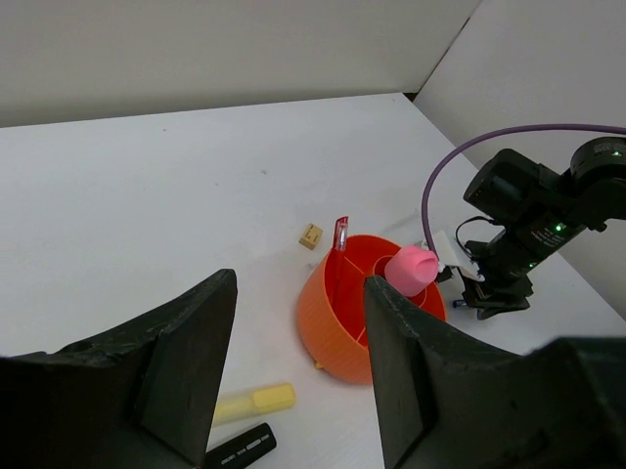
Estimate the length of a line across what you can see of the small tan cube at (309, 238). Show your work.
Actual size ≈ 3.6 cm
Opposite edges: (305, 247), (317, 225)
Size in pixels = sqrt((317 - 305)^2 + (247 - 225)^2) = 25 px
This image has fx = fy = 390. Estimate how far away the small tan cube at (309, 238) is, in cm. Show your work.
Distance from the camera = focal length * actual size / size in pixels = 390 * 3.6 / 25 = 56.2 cm
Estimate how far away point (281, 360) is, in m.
0.41
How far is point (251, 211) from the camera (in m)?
0.52
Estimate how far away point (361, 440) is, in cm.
39.2
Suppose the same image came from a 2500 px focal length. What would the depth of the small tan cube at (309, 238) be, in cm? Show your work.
Distance from the camera = focal length * actual size / size in pixels = 2500 * 3.6 / 25 = 360.0 cm
